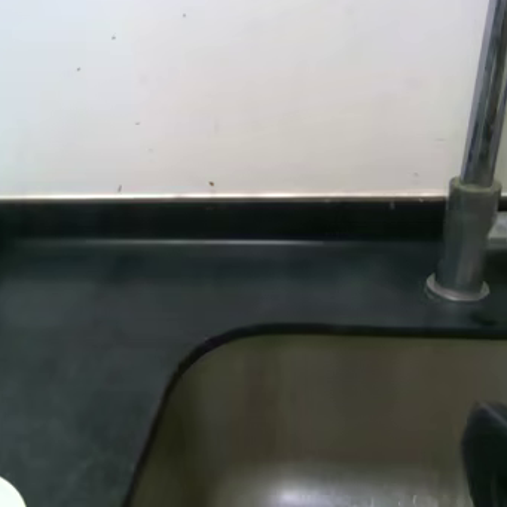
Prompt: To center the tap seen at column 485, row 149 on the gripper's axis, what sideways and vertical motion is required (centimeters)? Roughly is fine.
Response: right by 18, down by 3

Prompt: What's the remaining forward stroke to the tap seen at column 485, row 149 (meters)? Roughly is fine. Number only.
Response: 0.27

